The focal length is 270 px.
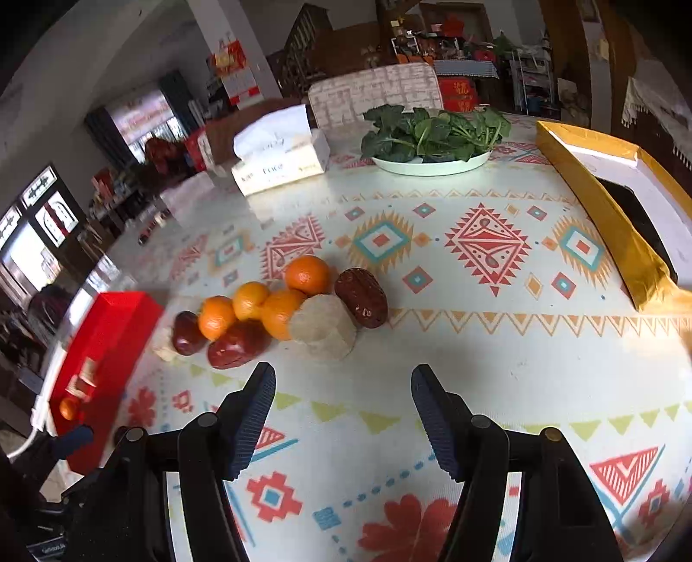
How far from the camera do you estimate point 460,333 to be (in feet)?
0.482

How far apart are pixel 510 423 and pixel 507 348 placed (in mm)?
44

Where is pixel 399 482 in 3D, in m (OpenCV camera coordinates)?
(0.028, 0.091, 0.106)

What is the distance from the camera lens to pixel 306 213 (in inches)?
11.35

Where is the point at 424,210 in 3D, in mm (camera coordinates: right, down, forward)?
(77, -82, 230)

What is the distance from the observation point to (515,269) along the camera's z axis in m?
0.161

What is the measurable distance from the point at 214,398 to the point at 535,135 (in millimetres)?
554

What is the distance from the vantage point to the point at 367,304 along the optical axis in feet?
0.503

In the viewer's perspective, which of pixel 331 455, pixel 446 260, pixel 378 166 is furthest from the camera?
pixel 378 166

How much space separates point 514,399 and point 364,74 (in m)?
0.859

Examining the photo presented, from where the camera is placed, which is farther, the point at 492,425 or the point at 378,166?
the point at 378,166

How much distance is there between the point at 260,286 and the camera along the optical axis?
0.183 m

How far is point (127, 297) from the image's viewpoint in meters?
0.268

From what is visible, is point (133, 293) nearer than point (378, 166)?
Yes

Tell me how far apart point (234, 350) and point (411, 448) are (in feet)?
0.401

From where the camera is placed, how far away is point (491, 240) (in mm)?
184

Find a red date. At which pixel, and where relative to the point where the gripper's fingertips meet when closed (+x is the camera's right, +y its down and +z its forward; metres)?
(361, 297), offset (0.010, -0.037, 0.027)

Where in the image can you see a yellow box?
[606,216]

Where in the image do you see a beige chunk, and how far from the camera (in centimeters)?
(323, 326), 14.3 centimeters

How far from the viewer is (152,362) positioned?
21.5 centimetres
